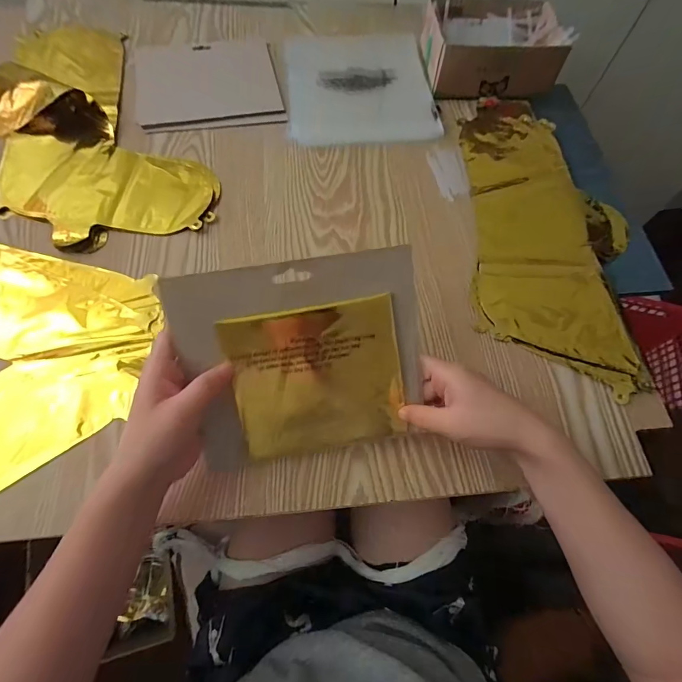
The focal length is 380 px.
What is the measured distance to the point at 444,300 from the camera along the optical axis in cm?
43.4

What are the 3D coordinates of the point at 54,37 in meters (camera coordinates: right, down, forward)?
(-0.434, -0.460, 0.604)

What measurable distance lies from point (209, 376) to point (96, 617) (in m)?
0.180

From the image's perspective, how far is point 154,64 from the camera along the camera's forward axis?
0.580 m

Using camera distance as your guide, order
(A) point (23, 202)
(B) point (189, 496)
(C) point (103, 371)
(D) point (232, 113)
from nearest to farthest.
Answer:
(B) point (189, 496), (C) point (103, 371), (A) point (23, 202), (D) point (232, 113)

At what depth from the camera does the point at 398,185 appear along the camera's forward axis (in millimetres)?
508

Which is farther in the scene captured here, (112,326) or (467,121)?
(467,121)

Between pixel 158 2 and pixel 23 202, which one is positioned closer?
pixel 23 202

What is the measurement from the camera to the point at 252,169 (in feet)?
1.667

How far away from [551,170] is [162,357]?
1.775 ft

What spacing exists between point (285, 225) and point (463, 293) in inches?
8.92

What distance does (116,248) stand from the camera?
1.467 feet

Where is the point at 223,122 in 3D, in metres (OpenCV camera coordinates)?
(-0.164, -0.305, 0.550)

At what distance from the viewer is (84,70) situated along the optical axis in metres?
0.583

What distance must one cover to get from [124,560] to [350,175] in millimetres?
476

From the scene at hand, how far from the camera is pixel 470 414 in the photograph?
11.51 inches

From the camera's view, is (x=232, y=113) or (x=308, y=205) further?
(x=232, y=113)

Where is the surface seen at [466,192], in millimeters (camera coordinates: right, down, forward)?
(166, -194, 505)

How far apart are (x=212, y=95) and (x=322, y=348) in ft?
1.574

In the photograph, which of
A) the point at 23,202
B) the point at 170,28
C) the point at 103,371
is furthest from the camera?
the point at 170,28

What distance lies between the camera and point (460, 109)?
22.82 inches

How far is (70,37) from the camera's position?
60.8 cm

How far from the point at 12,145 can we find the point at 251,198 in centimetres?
31.9
